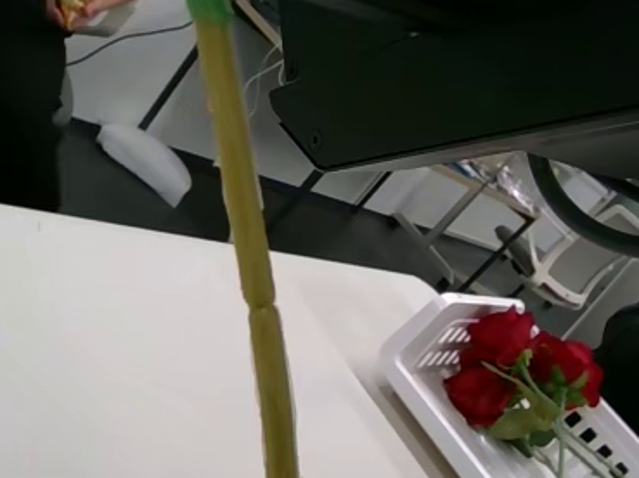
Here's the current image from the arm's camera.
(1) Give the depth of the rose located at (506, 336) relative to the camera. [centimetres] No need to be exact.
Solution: 76
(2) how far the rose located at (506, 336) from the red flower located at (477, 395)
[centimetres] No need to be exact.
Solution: 7
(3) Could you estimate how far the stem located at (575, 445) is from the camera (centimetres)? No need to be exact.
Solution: 83
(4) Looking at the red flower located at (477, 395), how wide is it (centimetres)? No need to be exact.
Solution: 6
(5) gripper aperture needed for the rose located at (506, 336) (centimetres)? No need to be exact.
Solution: 7
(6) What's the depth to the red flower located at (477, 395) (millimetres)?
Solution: 757
